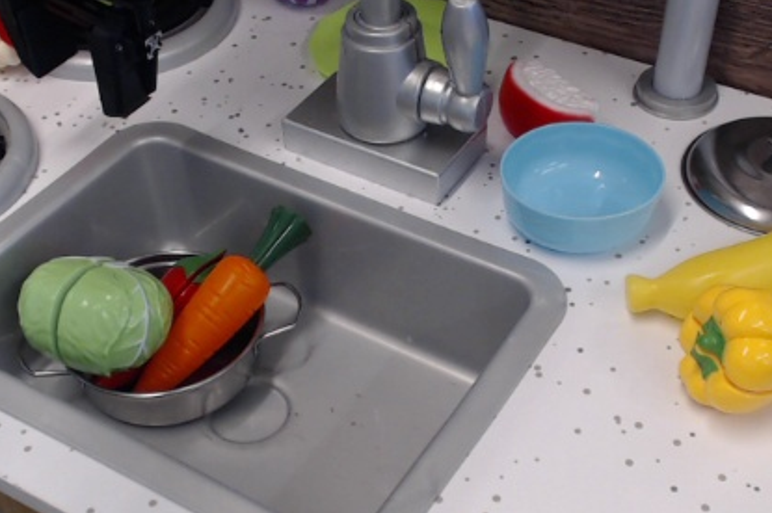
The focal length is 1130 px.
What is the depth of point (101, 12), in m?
0.495
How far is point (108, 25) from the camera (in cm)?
48.3
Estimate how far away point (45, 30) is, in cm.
53.7
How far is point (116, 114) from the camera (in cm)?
51.7
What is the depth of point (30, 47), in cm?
53.4
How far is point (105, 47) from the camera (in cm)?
48.3
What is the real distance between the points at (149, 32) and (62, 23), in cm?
8.1
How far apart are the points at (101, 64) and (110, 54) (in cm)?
1.1
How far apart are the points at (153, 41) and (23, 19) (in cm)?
7.9
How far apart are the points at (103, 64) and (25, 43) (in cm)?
6.2
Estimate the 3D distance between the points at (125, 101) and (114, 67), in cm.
2.2
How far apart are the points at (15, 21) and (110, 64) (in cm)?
6.5
